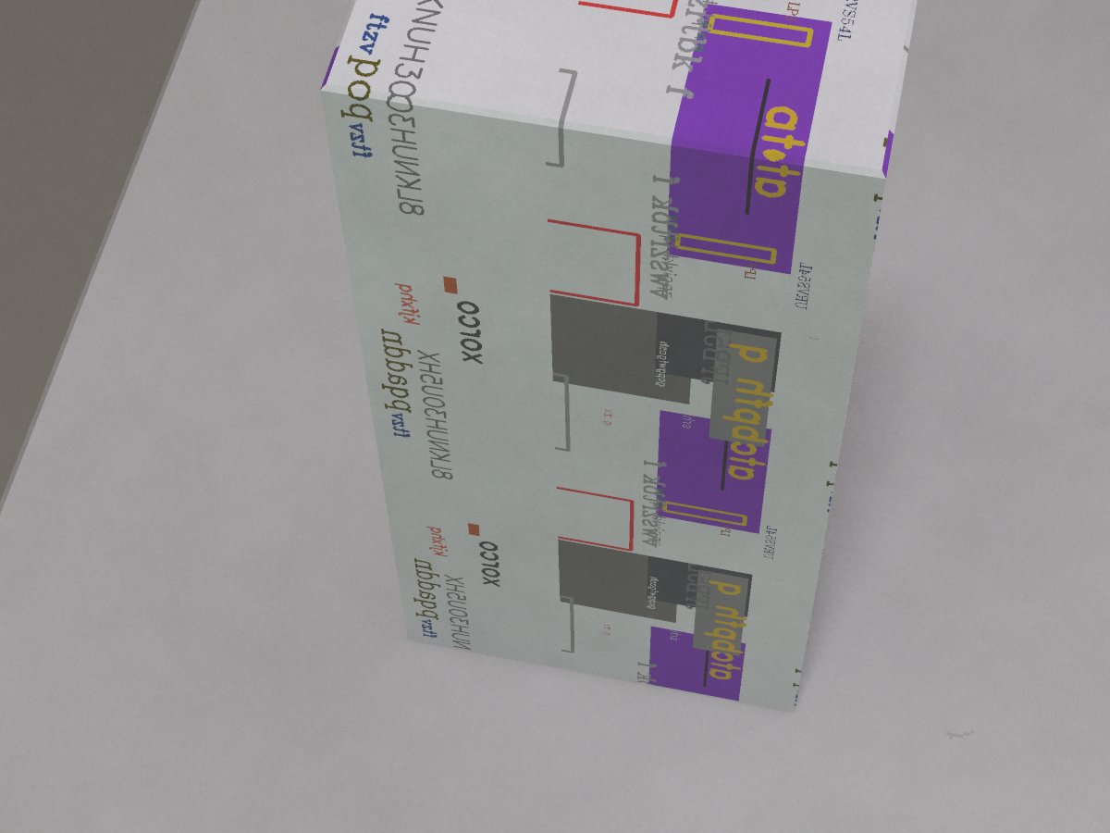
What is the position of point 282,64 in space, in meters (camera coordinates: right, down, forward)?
(-0.069, -0.089, 0.560)

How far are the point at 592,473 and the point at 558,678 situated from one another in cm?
8.2

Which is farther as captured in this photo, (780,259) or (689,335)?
(689,335)

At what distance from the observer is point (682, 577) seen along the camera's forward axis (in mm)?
422

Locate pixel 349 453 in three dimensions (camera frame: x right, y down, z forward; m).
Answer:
(-0.046, 0.008, 0.497)

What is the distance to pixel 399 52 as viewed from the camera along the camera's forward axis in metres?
0.326

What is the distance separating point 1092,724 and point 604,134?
0.667ft

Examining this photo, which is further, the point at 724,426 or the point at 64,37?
the point at 64,37

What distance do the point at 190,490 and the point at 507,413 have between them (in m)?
0.130

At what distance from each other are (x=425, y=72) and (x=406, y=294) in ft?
0.163

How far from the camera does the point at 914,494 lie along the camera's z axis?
0.489 m

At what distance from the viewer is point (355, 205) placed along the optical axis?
345 mm

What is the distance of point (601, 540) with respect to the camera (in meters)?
0.417

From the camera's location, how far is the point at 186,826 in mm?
449

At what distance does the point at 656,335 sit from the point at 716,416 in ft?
0.076

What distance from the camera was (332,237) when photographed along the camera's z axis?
1.739ft

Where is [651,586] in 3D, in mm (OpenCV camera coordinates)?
(19, 33, 428)

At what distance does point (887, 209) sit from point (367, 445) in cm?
13.9

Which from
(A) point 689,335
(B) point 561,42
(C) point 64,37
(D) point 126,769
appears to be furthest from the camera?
(C) point 64,37

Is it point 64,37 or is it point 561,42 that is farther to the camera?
point 64,37

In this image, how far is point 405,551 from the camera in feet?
1.435

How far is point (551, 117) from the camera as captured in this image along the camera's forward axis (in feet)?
1.046

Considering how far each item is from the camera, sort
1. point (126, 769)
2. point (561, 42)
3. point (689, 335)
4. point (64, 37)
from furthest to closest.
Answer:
point (64, 37) → point (126, 769) → point (689, 335) → point (561, 42)
